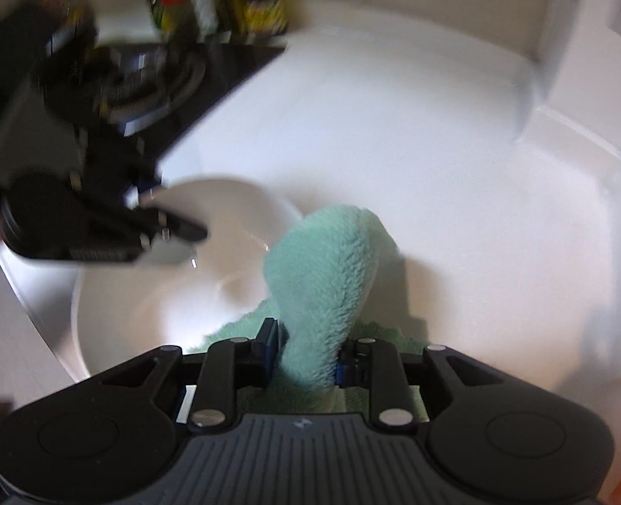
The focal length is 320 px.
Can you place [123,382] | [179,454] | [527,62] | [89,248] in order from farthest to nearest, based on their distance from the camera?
[527,62]
[89,248]
[123,382]
[179,454]

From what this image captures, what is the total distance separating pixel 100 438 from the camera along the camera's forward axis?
4.3cm

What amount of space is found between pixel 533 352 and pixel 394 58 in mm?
446

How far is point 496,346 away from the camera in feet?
0.65

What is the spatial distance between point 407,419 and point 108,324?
0.639ft

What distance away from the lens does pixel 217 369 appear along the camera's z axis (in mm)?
77

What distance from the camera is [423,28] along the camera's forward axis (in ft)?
1.21

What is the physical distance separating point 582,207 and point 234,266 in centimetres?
35.6

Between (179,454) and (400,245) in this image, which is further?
(400,245)

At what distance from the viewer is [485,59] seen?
0.35 m

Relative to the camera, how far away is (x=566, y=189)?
0.26 m

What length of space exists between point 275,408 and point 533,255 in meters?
0.25

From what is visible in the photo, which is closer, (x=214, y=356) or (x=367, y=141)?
(x=214, y=356)

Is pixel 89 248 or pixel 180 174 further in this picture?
pixel 180 174

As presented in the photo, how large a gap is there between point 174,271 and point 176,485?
0.19m

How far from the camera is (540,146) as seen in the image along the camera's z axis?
0.28 m

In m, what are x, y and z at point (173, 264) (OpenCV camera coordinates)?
(-0.097, 0.008, 0.211)

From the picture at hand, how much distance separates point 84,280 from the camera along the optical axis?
6.43 inches

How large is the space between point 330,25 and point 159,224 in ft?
1.50

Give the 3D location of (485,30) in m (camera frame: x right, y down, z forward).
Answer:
(0.246, -0.316, 0.319)

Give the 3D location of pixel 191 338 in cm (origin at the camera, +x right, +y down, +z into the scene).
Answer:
(-8.7, 6.2, 21.5)

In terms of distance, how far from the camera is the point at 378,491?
37mm

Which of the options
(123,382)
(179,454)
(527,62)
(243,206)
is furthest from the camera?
(527,62)
